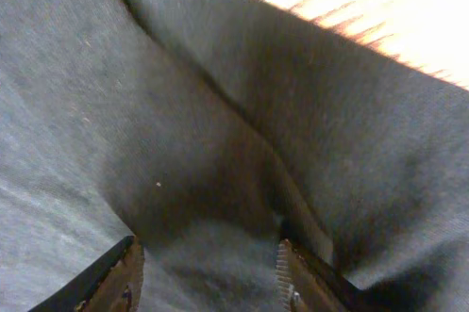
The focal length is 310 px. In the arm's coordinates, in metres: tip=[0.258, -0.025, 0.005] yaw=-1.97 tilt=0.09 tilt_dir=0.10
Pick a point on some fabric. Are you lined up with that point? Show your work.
Fabric: at (138, 106)
Going straight down, the gripper lands at: (210, 232)
Gap right in the image: about -0.022 m
Gap up in the image: about 0.044 m
Image right, in the arm's axes = (cos(yaw), sin(yaw)) = (cos(-1.97), sin(-1.97)) = (-0.389, -0.921)
Image up, in the arm's axes = (-sin(yaw), cos(yaw)) = (0.921, -0.389)
Move = gap right * image right + gap up * image up = -0.022 * (-0.389, -0.921) + 0.044 * (0.921, -0.389) = (0.049, 0.003) m
Goal = tip + move = (0.258, -0.025) + (0.049, 0.003) = (0.307, -0.022) m
Distance to move = sqrt(0.049^2 + 0.003^2) = 0.049 m
Lined up (within 0.02 m)? 0.049 >= 0.02, so no
